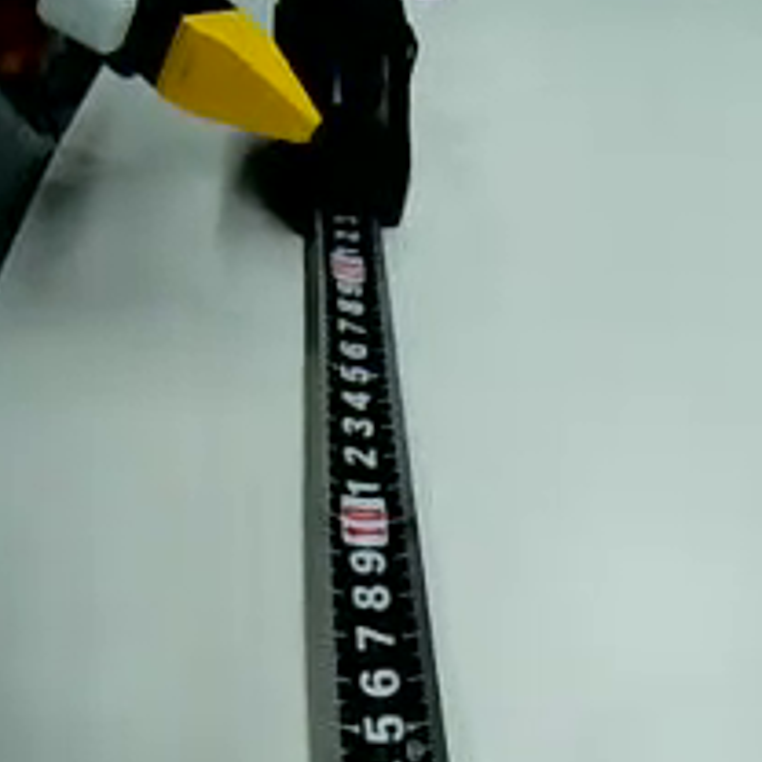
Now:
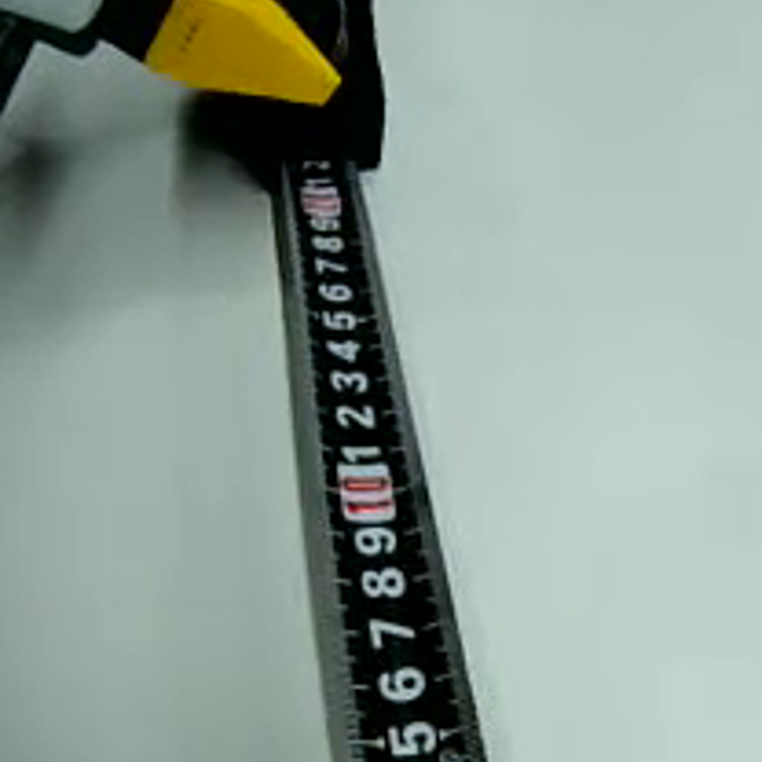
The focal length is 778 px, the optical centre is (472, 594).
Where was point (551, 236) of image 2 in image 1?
[549, 308]
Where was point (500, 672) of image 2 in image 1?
[464, 684]
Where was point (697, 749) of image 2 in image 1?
[636, 753]
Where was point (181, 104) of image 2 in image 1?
[228, 145]
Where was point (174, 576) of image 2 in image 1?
[187, 562]
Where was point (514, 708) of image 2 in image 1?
[475, 717]
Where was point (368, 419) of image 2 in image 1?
[371, 460]
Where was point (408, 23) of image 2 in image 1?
[440, 101]
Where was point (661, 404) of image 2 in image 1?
[629, 461]
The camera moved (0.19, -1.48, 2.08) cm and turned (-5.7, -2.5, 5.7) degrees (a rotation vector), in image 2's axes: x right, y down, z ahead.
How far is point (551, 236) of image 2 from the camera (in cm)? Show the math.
Same point in image 1: (549, 308)
Lens distortion: too large to triangulate
Estimated depth ~ 18.2 cm
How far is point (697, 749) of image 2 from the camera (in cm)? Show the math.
Same point in image 1: (636, 753)
Lens distortion: too large to triangulate
Estimated depth ~ 13.6 cm
